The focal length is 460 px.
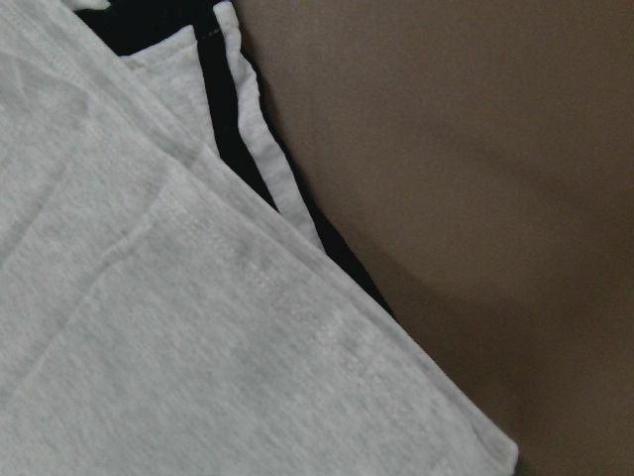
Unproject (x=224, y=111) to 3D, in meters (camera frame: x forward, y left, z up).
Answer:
(0.170, 0.035, 0.046)

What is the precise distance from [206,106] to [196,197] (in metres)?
0.035

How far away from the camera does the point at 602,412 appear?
14.5 centimetres

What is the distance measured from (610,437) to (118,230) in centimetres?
18.6

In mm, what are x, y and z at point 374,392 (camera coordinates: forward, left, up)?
(154, -19, -52)

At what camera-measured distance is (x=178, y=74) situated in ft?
0.572

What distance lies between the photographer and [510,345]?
151 millimetres

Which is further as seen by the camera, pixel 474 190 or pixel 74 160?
pixel 74 160

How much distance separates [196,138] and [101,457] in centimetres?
13.0

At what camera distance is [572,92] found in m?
0.148

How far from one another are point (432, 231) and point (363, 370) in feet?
0.173

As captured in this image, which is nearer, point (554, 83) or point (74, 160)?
point (554, 83)

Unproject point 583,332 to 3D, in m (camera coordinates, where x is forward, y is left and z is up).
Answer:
(0.146, -0.085, -0.031)

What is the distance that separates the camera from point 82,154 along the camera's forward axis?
0.597ft

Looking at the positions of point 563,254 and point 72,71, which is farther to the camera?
point 72,71

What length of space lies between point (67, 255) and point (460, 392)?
0.513ft

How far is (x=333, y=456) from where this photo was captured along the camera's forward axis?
15.9 centimetres

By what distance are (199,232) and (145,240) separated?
23 millimetres

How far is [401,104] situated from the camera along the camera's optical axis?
0.521ft

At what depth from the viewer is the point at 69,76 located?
18.3 centimetres

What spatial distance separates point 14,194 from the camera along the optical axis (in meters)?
0.188
